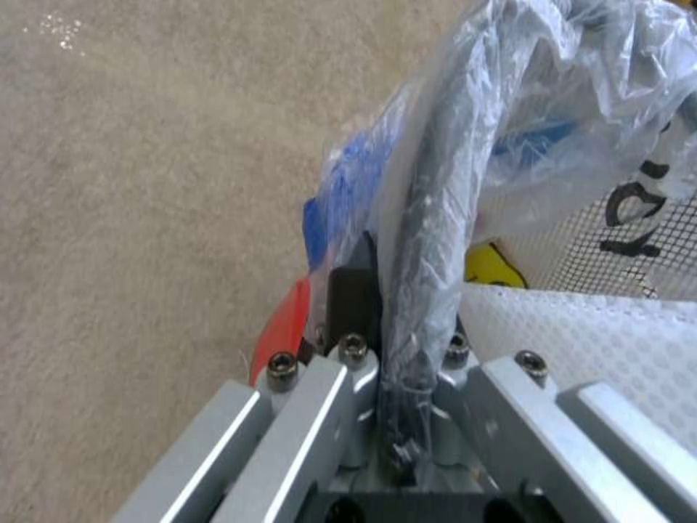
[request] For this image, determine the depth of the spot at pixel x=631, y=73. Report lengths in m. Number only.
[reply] 0.112
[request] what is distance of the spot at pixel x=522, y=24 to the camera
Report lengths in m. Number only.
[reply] 0.101
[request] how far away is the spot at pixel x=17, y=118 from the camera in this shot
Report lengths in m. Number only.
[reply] 0.331
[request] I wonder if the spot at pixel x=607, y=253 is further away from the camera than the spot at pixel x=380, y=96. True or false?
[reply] False
